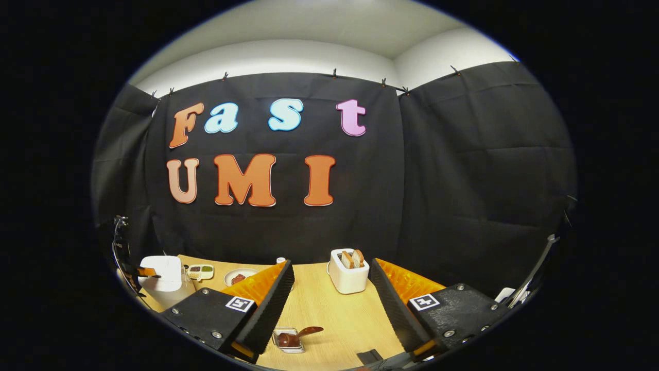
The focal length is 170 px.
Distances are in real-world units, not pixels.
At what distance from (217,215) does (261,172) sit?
376 millimetres

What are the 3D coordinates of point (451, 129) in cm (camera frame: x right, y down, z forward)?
(63.7, -36.1, 65.9)

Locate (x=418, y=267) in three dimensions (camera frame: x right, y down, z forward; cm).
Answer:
(50.4, 52.4, 76.6)

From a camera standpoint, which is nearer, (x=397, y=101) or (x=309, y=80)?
(x=309, y=80)

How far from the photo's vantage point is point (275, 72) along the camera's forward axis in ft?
2.355

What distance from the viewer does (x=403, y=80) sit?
42.68 inches

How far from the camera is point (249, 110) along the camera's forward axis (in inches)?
28.11

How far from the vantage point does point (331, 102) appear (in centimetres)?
83.0

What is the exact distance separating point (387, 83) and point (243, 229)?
1.589m

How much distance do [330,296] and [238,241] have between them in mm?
594

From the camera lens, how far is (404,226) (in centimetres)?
94.8

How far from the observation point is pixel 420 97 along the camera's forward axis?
2.732 feet

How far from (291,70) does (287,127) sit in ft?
1.726

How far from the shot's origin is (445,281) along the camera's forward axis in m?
0.565

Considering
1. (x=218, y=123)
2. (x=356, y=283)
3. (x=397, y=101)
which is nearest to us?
(x=356, y=283)

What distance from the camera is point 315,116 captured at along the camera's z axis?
0.812 metres

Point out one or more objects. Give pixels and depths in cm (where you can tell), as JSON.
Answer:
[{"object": "chopstick holder", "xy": [288, 341]}, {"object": "small divided dish", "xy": [200, 269]}, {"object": "rice cooker", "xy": [160, 275]}, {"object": "toaster", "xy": [349, 272], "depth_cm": 49.3}]

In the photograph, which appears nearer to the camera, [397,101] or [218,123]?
[218,123]
